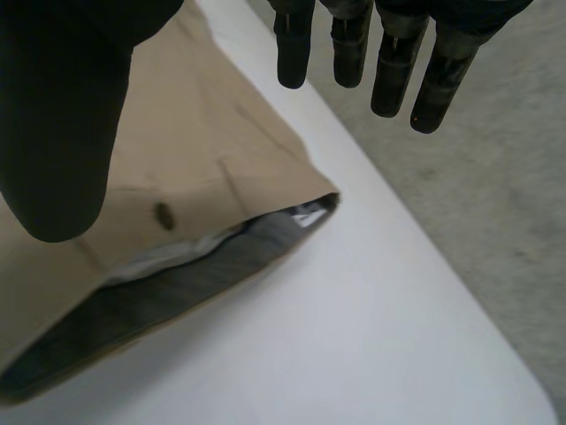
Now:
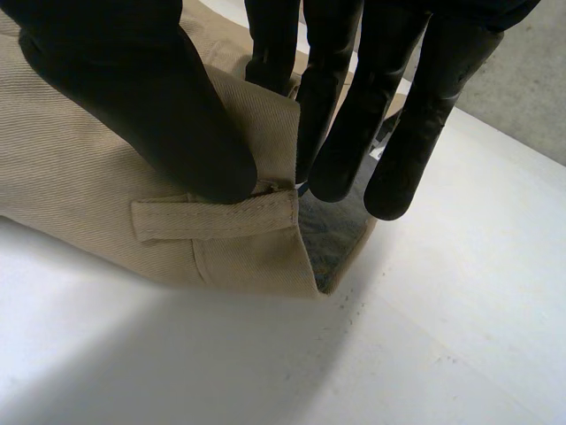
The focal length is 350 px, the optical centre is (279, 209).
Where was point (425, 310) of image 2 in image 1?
[260, 389]
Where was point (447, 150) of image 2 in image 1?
[363, 243]
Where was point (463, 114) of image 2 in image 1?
[401, 207]
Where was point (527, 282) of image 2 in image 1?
[358, 382]
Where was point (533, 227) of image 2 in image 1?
[394, 335]
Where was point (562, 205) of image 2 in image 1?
[432, 319]
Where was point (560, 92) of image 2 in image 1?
[476, 221]
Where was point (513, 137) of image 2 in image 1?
[432, 241]
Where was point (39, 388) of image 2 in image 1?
out of view
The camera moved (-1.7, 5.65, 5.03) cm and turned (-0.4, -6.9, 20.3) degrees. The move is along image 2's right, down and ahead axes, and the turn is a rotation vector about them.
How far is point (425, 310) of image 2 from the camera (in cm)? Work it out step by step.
Same point in image 1: (260, 389)
Lens distortion: small
Corrected for the turn = (260, 389) rotated by (0.4, 6.9, -20.3) degrees = (365, 376)
Shift in y = 376 - 310 = 66 px
Pixels from centre = 376 - 209 = 167 px
Depth = (focal length · move down - pixels from centre · move ahead) / shift = (350 · 5.65 - 167 · 5.03) / 66 = (1977.5 - 840.01) / 66 = 1137.49 / 66 = 17.2 cm
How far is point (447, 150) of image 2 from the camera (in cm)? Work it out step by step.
Same point in image 1: (363, 243)
Lens distortion: small
Corrected for the turn = (363, 243) rotated by (0.4, 6.9, -20.3) degrees = (415, 202)
Shift in y = 202 - 150 = 52 px
Pixels from centre = 202 - 209 = -7 px
Depth = (focal length · move down - pixels from centre · move ahead) / shift = (350 · 5.65 - (-7) · 5.03) / 52 = (1977.5 - (-35.21)) / 52 = 2012.71 / 52 = 38.7 cm
